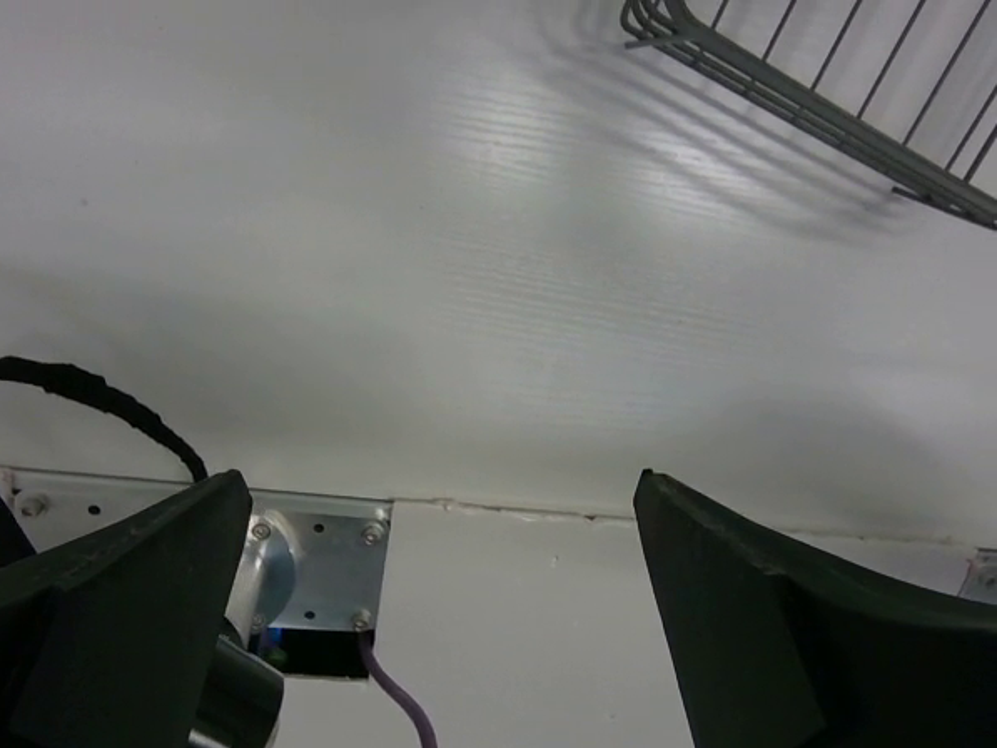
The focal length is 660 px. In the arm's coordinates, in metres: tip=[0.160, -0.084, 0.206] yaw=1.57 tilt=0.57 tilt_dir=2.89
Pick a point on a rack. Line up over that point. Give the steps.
Rack: at (665, 25)
Where the gripper would land: (390, 313)
Gap right in the picture ~ 0.137 m
Gap up in the picture ~ 0.138 m
Picture right, in the arm's axes = (cos(yaw), sin(yaw)) = (cos(1.57), sin(1.57)) = (0.001, 1.000)
Picture up, in the arm's axes = (-sin(yaw), cos(yaw)) = (-1.000, 0.001)
Move = gap right * picture right + gap up * picture up = 0.137 * (0.001, 1.000) + 0.138 * (-1.000, 0.001) = (-0.138, 0.137) m
New position = tip + move = (0.160, -0.084) + (-0.138, 0.137) = (0.022, 0.053) m
Distance to move = sqrt((-0.138)**2 + 0.137**2) = 0.194 m
Lined up already (within 0.02 m)? 0.194 >= 0.02, so no
